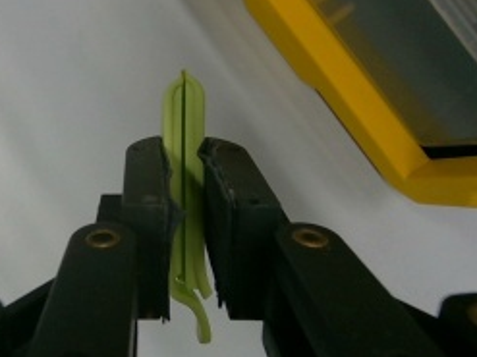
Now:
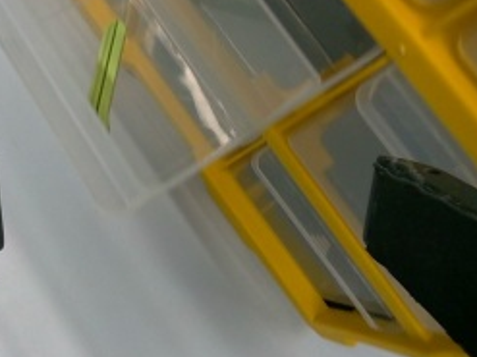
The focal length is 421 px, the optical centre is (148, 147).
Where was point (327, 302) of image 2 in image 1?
[427, 150]
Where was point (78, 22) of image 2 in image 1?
out of view
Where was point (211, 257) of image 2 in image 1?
[250, 99]
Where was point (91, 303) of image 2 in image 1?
[78, 163]
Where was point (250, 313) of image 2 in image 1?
[307, 175]
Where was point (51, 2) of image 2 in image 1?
out of view
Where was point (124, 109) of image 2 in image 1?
out of view
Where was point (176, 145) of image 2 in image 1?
out of view
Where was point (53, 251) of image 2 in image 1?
[20, 93]
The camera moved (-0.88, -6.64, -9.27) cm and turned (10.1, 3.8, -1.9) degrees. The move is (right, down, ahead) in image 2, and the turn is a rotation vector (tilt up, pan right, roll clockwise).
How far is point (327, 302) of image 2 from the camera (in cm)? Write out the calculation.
Same point in image 1: (427, 150)
Lens distortion: small
With the camera's turn undone = (427, 150) rotated by (-10.1, -3.8, 1.9) degrees = (392, 232)
Shift in y = 232 - 302 = -70 px
Pixels from centre = 232 - 147 = 85 px
Depth = (focal length * move down - pixels from centre * move ahead) / shift = (421 * (-6.64) - 85 * (-9.27)) / (-70) = (-2795.44 - (-787.95)) / (-70) = -2007.49 / (-70) = 28.7 cm
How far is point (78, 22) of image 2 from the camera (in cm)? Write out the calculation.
Same point in image 1: out of view, so can't triangulate
Depth: about 34.6 cm
